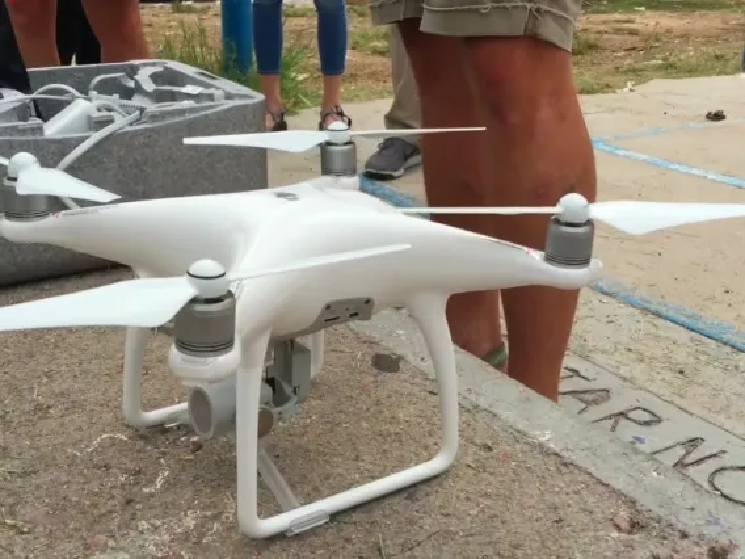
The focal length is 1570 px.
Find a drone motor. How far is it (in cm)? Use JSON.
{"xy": [571, 234], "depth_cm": 95.4}
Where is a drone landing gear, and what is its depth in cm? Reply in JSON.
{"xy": [354, 495], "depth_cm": 106.6}
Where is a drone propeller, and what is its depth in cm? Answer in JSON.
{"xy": [310, 137], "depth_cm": 112.2}
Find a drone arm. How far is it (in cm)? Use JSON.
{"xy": [497, 267], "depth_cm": 98.7}
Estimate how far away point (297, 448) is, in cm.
115.3
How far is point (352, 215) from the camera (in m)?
0.99
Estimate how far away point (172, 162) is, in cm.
148.2
